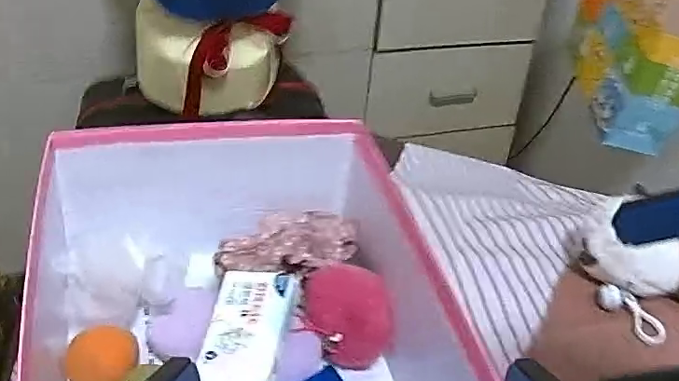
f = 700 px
### If the orange ball were slid sideways to the nearer side edge of the photo, which edge would it reach, left or right?
Left

### If the image were rotated by four quarter turns, would the orange ball sit on the right or left?
Left

